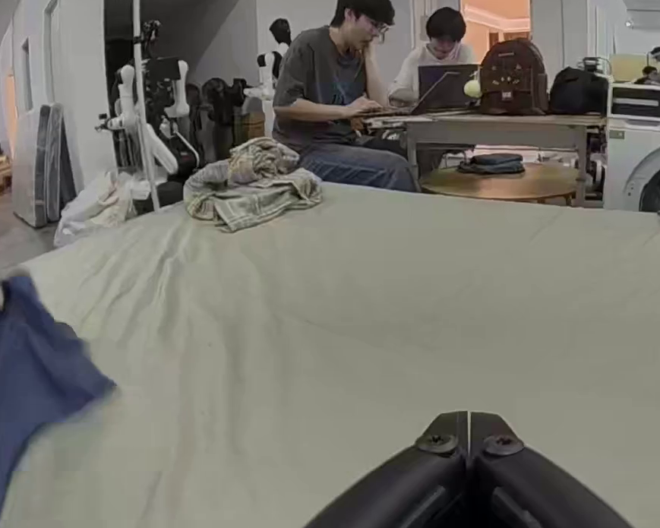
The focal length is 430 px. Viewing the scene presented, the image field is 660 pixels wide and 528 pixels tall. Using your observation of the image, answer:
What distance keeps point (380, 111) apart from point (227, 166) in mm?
760

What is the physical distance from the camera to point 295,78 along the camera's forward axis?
64.84 inches

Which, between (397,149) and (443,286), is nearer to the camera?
(443,286)

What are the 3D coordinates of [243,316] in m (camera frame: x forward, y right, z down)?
(0.577, -0.117, 0.069)

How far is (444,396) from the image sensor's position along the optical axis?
37.6 cm

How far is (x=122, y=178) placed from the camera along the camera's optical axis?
11.891 ft

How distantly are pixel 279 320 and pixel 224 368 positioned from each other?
0.108 m

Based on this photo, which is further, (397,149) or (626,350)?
(397,149)

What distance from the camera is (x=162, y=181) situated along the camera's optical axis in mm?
3124

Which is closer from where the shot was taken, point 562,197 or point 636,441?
point 636,441

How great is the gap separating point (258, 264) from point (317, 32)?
1344mm

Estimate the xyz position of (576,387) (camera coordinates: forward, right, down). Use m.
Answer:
(0.342, 0.219, 0.120)

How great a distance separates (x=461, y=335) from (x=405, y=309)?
0.094 meters

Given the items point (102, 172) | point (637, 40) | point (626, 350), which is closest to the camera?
point (626, 350)

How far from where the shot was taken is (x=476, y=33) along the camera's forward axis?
5519 millimetres

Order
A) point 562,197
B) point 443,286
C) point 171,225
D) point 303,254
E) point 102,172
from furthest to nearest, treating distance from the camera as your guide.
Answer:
1. point 102,172
2. point 562,197
3. point 171,225
4. point 303,254
5. point 443,286

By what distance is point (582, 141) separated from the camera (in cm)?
120.7

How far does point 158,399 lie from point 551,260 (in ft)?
1.880

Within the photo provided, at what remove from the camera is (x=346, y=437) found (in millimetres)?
351

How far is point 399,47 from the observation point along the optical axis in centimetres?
567.7

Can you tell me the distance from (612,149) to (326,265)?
952 mm

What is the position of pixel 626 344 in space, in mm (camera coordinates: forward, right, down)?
(376, 307, 94)

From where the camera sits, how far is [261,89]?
3895 mm
